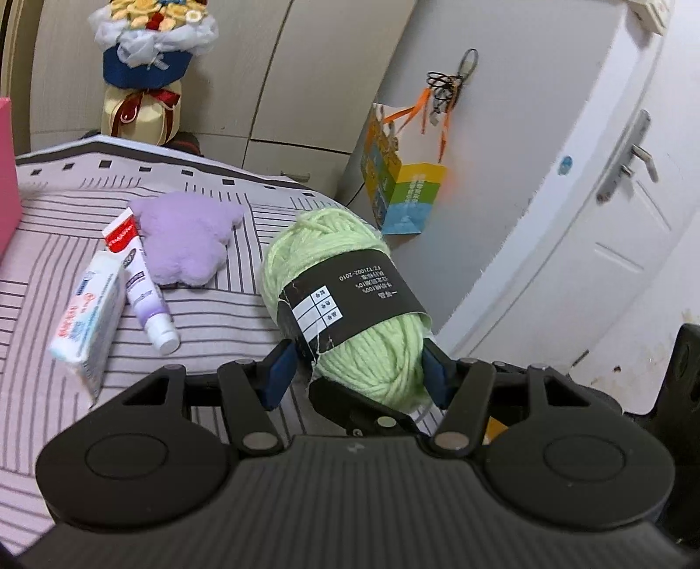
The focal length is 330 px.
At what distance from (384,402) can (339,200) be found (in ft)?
3.524

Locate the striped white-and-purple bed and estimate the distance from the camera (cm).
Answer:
(210, 315), 20.2 cm

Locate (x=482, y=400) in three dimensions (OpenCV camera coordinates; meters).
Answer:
(0.034, 0.034, 0.076)

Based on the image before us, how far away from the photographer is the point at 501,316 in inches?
26.50

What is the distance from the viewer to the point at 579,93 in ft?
1.221

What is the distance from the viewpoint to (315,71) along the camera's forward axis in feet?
2.596

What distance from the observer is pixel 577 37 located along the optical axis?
0.349 meters

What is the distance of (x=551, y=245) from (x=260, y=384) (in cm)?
62.1

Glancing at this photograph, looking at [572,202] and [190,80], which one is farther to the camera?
[190,80]

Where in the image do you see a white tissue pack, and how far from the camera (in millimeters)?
[88,324], 122 millimeters

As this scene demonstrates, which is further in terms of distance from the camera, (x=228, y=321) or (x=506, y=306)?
(x=506, y=306)

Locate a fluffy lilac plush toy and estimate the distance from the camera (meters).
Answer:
(183,236), 0.202 meters

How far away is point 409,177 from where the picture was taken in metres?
0.601

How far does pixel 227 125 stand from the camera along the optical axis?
803mm

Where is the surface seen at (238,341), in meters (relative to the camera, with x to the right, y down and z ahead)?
(-0.075, 0.046, 0.200)

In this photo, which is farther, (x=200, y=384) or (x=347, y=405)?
(x=347, y=405)

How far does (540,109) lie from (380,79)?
22.88 inches

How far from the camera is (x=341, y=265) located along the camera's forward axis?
0.483 ft

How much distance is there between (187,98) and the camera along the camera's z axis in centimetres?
69.8

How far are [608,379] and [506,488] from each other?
1.502 meters
